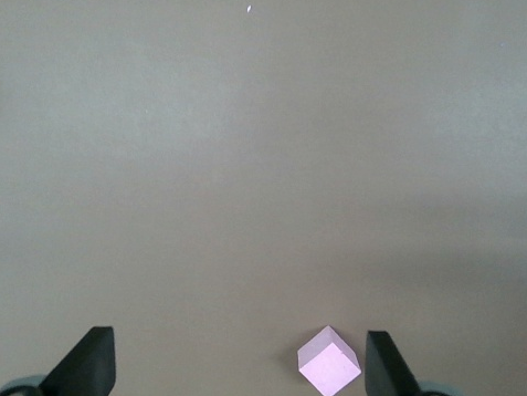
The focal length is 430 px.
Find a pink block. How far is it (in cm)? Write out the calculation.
Position in the image: (328, 364)
Edges: (309, 340), (345, 384)
Size in the image = sqrt((345 - 309)**2 + (384 - 340)**2) = 57 px
True size ~ 7.7 cm
Distance from the camera = focal length * true size / size in the image = 430 * 7.7 / 57 = 58.1 cm
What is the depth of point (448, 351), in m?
0.639
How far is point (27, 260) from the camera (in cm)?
65.8
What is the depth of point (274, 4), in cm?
60.2
